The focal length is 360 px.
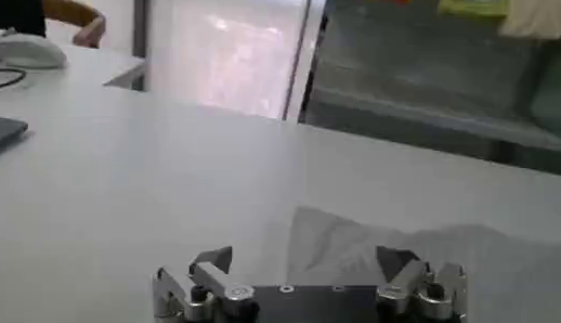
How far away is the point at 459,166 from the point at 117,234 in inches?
19.22

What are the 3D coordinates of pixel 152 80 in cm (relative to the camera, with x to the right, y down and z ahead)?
(-61.0, -38.3, 170.7)

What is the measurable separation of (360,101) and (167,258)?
3.058 feet

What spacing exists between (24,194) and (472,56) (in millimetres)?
1549

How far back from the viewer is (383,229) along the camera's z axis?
34.2 centimetres

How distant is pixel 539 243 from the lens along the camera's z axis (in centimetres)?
37.6

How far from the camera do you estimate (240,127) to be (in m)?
0.50

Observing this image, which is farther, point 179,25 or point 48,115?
point 179,25

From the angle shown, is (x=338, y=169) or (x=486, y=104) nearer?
(x=338, y=169)

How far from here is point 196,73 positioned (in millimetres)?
1673

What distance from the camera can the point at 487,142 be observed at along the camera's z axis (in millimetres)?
1515

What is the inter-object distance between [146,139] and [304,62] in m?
0.71

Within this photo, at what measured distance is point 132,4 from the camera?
1.59 metres

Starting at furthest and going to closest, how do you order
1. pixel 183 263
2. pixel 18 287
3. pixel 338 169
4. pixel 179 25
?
1. pixel 179 25
2. pixel 338 169
3. pixel 183 263
4. pixel 18 287

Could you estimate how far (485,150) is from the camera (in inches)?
60.43

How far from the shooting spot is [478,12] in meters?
0.98

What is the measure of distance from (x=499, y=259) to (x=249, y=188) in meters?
0.25

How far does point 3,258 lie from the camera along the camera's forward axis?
22.3cm

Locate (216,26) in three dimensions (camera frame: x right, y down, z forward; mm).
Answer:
(-284, -593, 1583)

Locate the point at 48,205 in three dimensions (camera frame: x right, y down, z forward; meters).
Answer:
(-0.179, 0.034, 0.276)

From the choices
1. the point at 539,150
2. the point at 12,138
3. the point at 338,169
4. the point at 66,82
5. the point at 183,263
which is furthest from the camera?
the point at 539,150

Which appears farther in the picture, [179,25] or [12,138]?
[179,25]

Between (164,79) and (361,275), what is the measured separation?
5.320 feet
